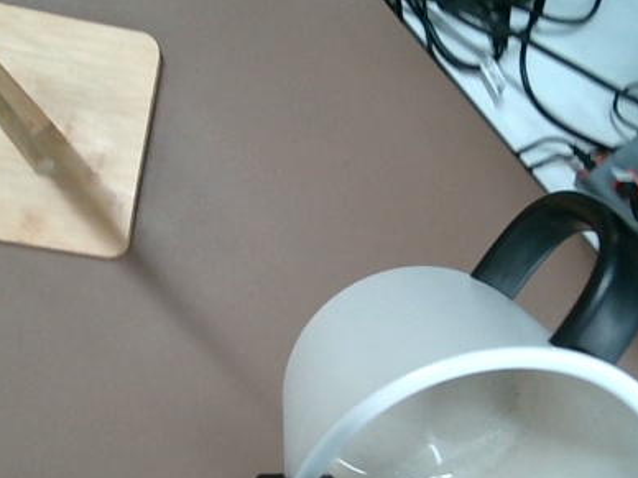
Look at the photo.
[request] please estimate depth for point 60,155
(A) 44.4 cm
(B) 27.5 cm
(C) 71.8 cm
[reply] (A) 44.4 cm
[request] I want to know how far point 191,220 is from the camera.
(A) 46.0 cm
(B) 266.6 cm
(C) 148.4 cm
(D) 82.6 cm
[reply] (A) 46.0 cm
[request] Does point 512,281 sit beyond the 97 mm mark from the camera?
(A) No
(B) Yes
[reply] (B) Yes
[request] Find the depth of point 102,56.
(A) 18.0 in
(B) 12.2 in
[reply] (A) 18.0 in
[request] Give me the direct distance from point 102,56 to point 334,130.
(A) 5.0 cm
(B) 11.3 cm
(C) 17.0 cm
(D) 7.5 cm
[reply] (C) 17.0 cm
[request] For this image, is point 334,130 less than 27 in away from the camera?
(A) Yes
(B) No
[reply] (A) Yes
